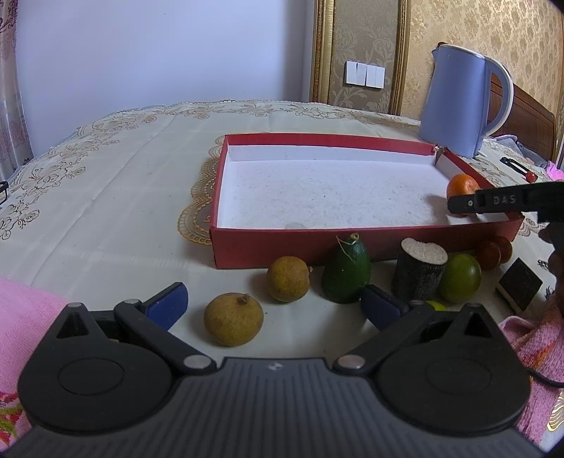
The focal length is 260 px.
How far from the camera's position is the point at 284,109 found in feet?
1.872

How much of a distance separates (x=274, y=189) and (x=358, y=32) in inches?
34.11

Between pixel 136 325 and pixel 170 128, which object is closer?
pixel 136 325

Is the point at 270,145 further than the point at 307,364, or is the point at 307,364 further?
the point at 270,145

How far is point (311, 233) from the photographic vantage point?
153 mm

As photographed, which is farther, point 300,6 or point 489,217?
point 300,6

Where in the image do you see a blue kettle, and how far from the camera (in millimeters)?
(458,102), 381 millimeters

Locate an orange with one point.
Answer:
(462,186)

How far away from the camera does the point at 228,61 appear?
0.801 m

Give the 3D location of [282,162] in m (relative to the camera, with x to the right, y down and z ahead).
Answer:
(0.009, -0.073, 0.309)

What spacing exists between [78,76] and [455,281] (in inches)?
46.03

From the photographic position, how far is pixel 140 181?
268 mm

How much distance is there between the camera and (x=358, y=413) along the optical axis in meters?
0.042

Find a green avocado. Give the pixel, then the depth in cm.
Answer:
[347, 273], 14.3 cm

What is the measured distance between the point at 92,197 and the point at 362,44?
0.967 m

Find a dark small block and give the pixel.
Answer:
(517,285)

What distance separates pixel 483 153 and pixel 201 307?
68.6 centimetres

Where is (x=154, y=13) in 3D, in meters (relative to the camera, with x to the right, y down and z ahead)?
(-0.423, -0.737, 0.628)

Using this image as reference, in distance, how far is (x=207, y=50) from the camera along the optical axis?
760 millimetres

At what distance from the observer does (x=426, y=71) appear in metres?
0.874

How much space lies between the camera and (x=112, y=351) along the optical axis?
0.056 meters
